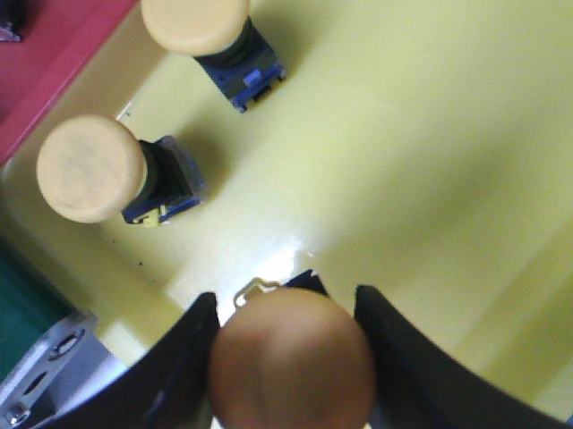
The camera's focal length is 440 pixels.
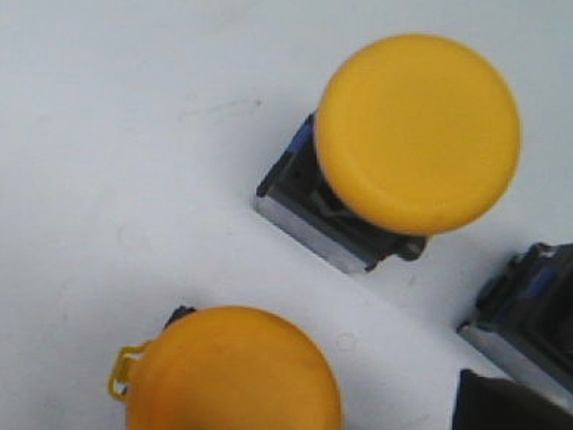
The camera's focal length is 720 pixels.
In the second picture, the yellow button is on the right.
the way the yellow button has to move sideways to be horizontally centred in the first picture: right.
